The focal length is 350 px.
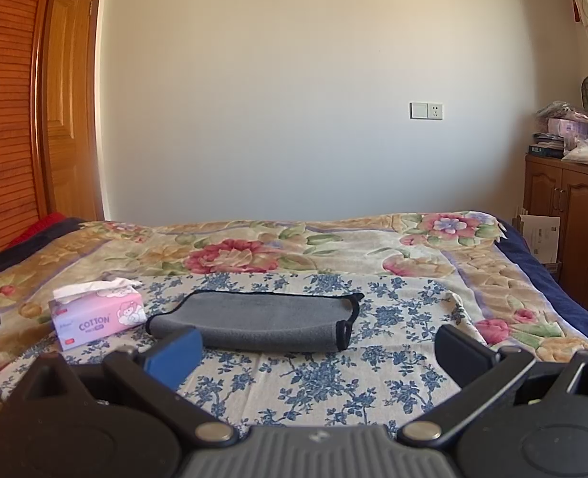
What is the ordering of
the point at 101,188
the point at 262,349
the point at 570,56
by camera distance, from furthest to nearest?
the point at 101,188 → the point at 570,56 → the point at 262,349

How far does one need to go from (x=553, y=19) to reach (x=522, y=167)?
952 mm

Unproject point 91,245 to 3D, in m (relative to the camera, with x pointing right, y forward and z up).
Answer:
(-0.613, 0.942, -0.016)

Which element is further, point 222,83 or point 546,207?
point 222,83

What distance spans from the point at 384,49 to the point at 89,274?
162.7cm

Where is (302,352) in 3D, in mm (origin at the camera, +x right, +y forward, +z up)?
(10, 438, -146)

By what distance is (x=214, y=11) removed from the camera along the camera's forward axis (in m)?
1.62

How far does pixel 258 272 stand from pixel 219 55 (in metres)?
1.43

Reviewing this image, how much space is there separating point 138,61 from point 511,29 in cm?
212.3

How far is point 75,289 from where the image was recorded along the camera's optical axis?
44.9 cm

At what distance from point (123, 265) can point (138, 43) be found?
1.56 metres

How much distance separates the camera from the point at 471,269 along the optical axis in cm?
72.4

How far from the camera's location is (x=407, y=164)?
171.6 cm

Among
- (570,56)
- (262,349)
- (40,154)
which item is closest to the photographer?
(262,349)

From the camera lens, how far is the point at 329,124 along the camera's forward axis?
67.88 inches

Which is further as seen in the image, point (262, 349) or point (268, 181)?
point (268, 181)

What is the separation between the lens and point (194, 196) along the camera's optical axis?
1938 millimetres

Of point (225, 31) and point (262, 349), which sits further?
point (225, 31)

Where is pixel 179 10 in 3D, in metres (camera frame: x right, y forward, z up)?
(-0.676, 1.637, 1.299)

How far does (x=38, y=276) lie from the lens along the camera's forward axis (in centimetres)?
71.9

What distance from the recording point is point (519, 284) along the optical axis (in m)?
0.61

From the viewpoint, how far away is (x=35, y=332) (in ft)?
1.70

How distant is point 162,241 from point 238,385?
2.547ft
